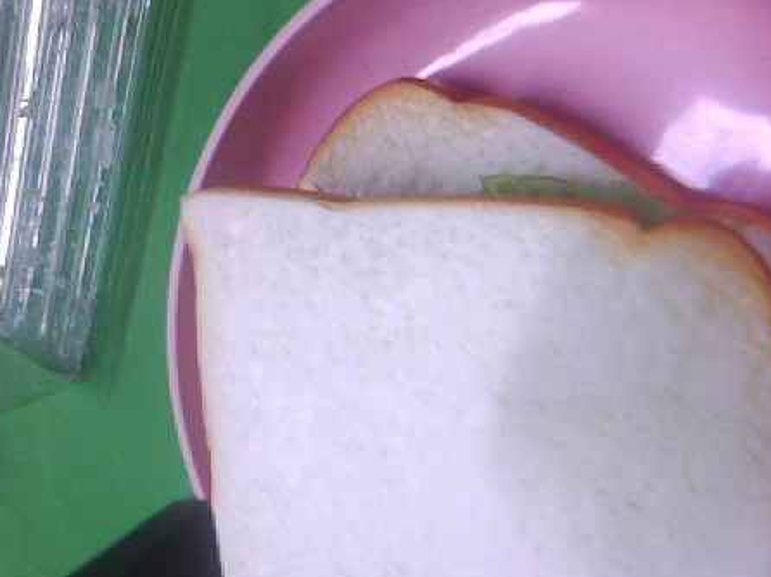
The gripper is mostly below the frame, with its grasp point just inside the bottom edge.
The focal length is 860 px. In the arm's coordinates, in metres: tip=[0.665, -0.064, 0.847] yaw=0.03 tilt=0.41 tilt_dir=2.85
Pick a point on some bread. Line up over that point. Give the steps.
Bread: pixel (505, 441)
Spot straight below the gripper: (609, 425)
Offset right in the picture ≈ -0.021 m
Offset up in the picture ≈ -0.006 m
Picture right, in the arm's axes = (cos(yaw), sin(yaw)) = (cos(0.03), sin(0.03)) = (1.000, 0.030)
Picture up, in the arm's axes = (-sin(yaw), cos(yaw)) = (-0.030, 1.000)
Move = offset right × picture right + offset up × picture up = -0.021 × (1.000, 0.030) + (-0.006) × (-0.030, 1.000) = (-0.021, -0.007) m
New position = tip + move = (0.665, -0.064) + (-0.021, -0.007) = (0.644, -0.071) m
Distance to move = √((-0.021)² + (-0.007)²) = 0.022 m
Already lined up (within 0.02 m)? 0.022 ≥ 0.02, so no
